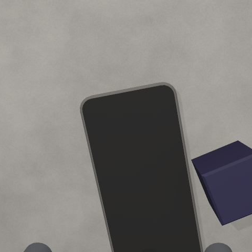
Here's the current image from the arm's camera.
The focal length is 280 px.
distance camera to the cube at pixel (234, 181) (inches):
6.9
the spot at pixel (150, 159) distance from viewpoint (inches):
8.2
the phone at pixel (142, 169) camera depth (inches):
8.2
